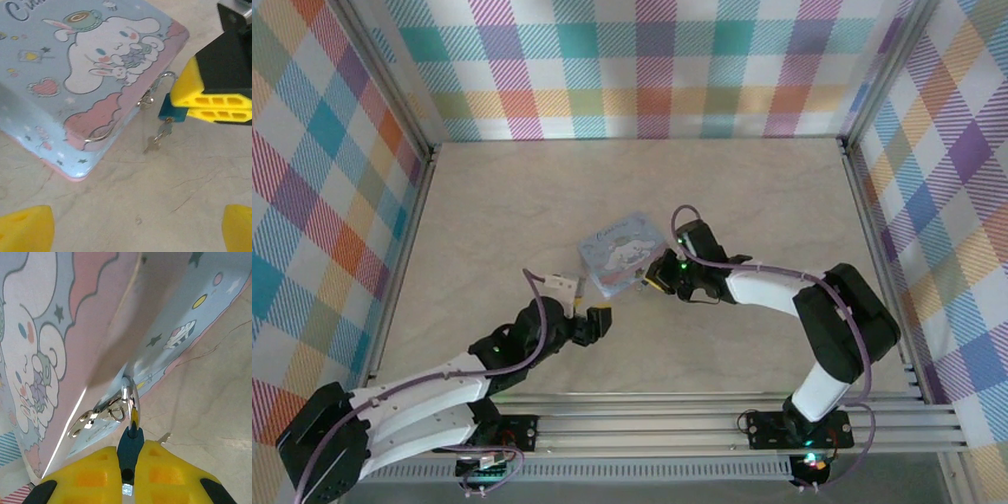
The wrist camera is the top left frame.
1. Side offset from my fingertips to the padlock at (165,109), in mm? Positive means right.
25
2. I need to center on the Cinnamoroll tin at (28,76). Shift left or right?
left
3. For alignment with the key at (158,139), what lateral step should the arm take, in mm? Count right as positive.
21
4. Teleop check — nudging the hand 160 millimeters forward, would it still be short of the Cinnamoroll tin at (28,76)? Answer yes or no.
No
